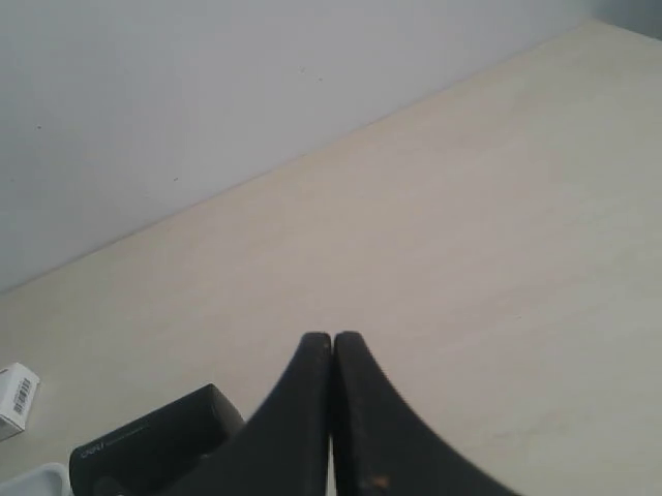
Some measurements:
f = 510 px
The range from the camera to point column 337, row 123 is 62.3 centimetres.
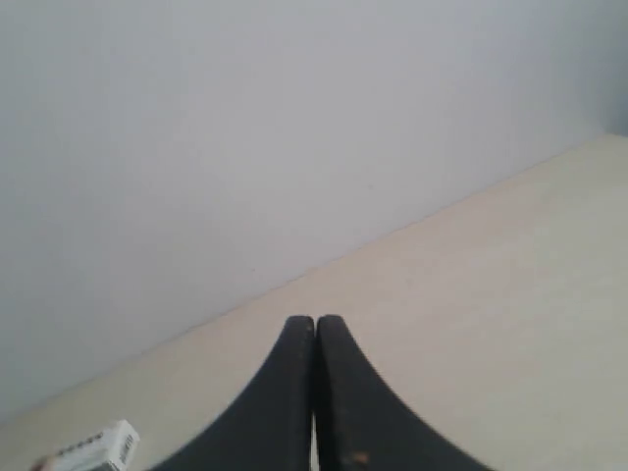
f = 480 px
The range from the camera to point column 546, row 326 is 42.0 centimetres.
